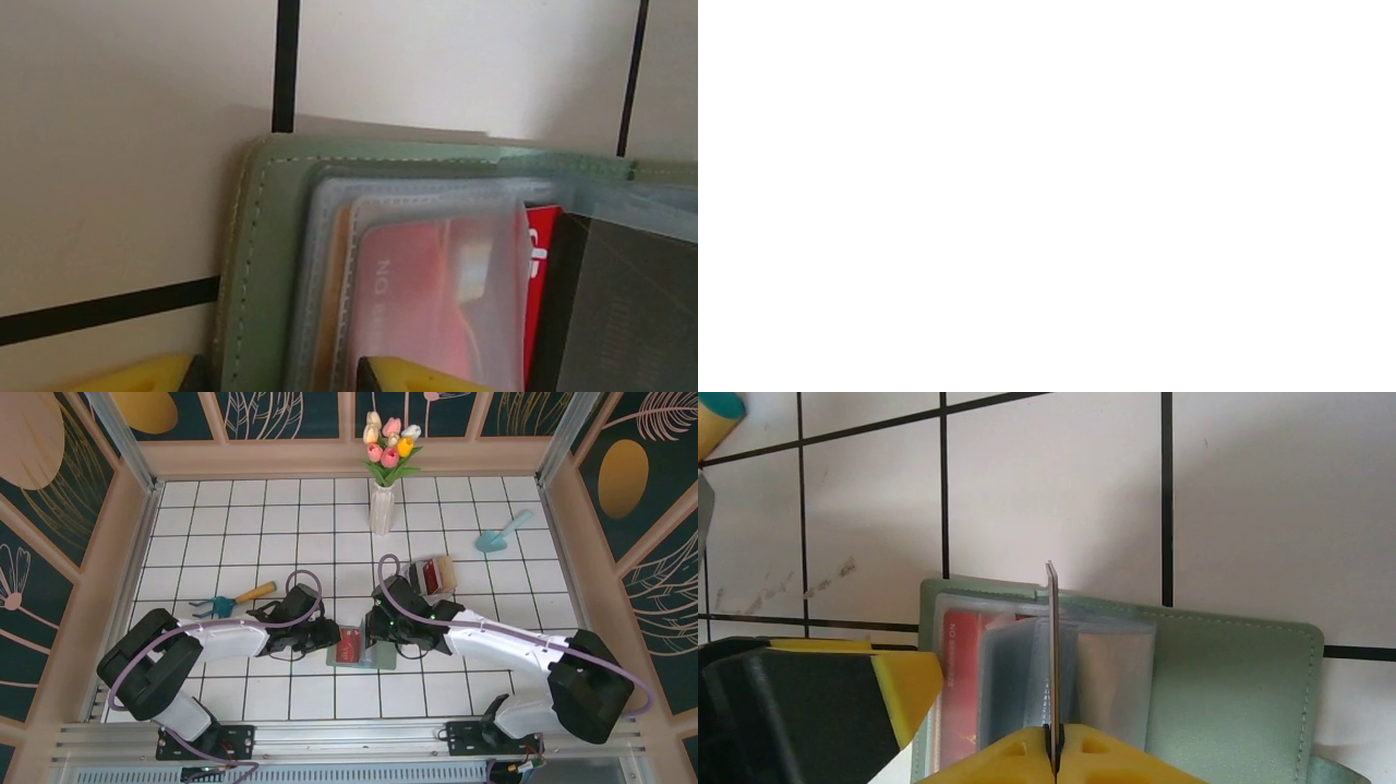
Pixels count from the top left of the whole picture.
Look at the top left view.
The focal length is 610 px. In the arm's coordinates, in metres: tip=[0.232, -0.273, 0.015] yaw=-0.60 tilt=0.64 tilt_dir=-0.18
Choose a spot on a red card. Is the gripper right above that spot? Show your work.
Red card: at (446, 281)
Where the gripper would land: (280, 381)
Gap right in the image ≈ 0.032 m
Gap up in the image ≈ 0.010 m
Image right, in the arm's axes = (cos(yaw), sin(yaw)) = (cos(-0.60), sin(-0.60)) = (0.825, -0.565)
Image up, in the arm's axes = (-sin(yaw), cos(yaw)) = (0.565, 0.825)
Move = gap right × image right + gap up × image up = 0.032 × (0.825, -0.565) + 0.010 × (0.565, 0.825) = (0.032, -0.010) m
Target = tip + move = (0.232, -0.273) + (0.032, -0.010) = (0.264, -0.283) m
Distance to move = √(0.032² + (-0.010)²) = 0.034 m
Lined up (within 0.02 m)? 0.034 ≥ 0.02, so no
